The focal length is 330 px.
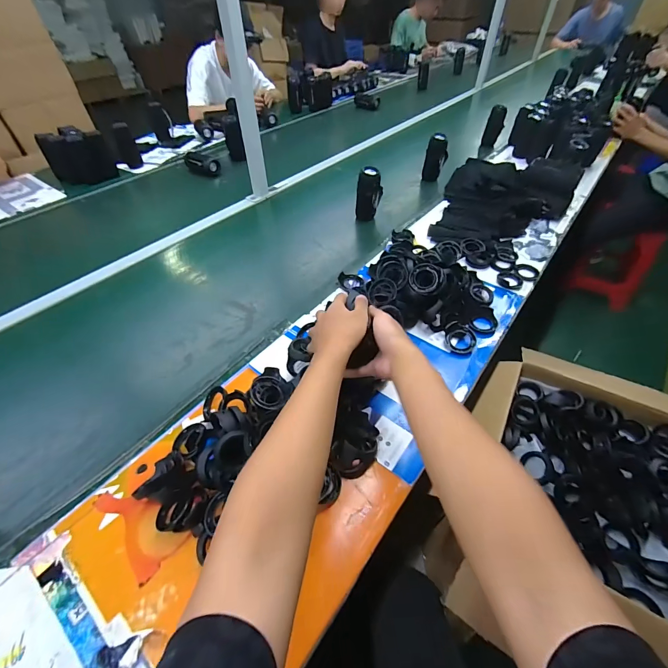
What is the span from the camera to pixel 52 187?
4.192 feet

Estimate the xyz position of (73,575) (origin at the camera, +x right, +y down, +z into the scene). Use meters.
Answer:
(-0.343, 0.318, 0.438)

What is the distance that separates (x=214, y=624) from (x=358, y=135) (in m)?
2.355

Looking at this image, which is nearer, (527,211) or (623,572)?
(623,572)

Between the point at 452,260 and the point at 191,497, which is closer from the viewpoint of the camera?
the point at 191,497

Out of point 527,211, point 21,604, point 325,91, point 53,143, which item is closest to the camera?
point 21,604

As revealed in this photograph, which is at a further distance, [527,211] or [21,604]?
[527,211]

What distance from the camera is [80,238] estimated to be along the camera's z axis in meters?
1.298

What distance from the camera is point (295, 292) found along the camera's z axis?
2.743ft

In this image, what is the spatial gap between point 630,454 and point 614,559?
0.204 meters

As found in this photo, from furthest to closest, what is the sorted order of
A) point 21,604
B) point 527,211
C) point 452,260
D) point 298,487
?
point 527,211 → point 452,260 → point 21,604 → point 298,487

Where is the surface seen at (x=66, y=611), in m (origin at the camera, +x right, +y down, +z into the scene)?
(-0.334, 0.346, 0.415)

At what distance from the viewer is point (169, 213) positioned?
4.913 ft

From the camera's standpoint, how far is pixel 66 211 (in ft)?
3.986

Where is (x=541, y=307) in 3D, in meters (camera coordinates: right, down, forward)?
(1.032, -0.132, 1.651)

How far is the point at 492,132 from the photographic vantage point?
1.502 meters

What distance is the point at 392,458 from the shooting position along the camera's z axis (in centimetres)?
54.2

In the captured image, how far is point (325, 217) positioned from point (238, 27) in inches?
21.79

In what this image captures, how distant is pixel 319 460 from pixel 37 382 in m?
0.879

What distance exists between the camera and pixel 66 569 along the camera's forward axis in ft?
1.450

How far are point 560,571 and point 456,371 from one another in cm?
43.9

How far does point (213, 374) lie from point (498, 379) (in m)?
0.614

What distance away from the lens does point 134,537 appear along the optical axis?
46.8cm
